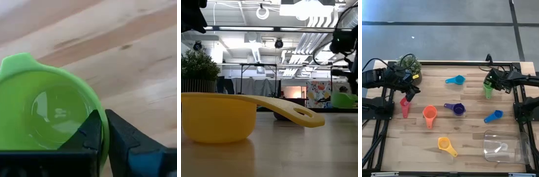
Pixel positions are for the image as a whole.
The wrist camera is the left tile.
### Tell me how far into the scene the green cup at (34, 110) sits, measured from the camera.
14.0 cm

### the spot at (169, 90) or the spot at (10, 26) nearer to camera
The spot at (169, 90)

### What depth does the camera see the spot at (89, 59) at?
15.9 cm

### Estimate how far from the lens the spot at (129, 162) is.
5.8 cm

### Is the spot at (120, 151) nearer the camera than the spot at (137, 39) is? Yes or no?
Yes

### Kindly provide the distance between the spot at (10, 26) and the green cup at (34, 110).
10.1 cm

